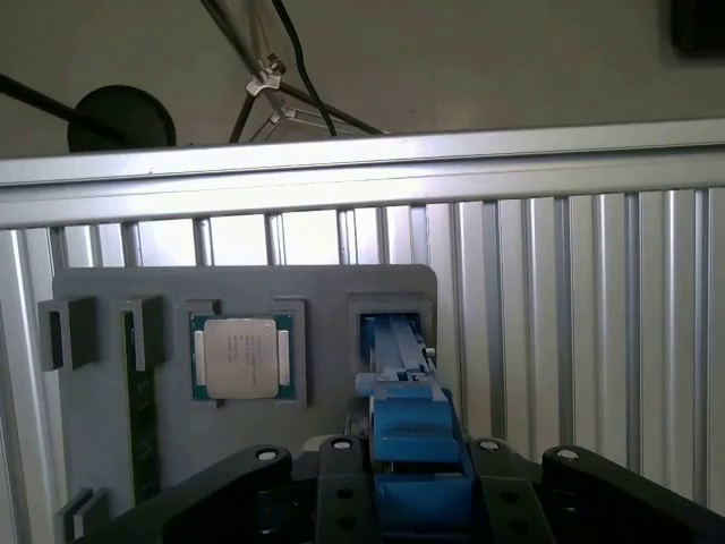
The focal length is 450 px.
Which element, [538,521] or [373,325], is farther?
[373,325]

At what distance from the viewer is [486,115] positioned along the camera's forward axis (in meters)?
1.049

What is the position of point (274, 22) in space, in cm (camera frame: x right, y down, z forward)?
(-20.3, -59.5, 103.3)

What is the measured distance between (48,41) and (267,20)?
50.0cm

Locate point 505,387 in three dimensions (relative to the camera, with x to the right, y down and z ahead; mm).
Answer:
(82, 62, 255)

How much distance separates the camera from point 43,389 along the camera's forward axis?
24.7 centimetres

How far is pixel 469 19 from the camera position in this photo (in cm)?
105.0

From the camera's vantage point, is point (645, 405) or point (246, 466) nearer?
point (246, 466)

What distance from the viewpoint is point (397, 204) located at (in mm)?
249

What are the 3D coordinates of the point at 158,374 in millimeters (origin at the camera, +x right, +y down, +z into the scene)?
(-110, 52, 240)

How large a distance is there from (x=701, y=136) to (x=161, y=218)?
0.306 m

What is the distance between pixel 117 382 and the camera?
24.1 cm

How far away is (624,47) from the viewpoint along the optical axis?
1.058 meters

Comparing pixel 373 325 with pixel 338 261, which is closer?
pixel 373 325

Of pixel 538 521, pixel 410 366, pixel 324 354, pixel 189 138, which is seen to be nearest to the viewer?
pixel 538 521

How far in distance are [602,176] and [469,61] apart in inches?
36.37

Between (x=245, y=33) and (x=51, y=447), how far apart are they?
103.2cm

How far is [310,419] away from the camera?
24.2 cm

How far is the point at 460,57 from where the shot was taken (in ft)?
3.438

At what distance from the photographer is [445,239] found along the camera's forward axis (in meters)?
0.250

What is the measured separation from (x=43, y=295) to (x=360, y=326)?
0.581 feet

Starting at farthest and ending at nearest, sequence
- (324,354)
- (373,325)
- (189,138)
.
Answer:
1. (189,138)
2. (324,354)
3. (373,325)

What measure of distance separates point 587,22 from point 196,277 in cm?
119.6
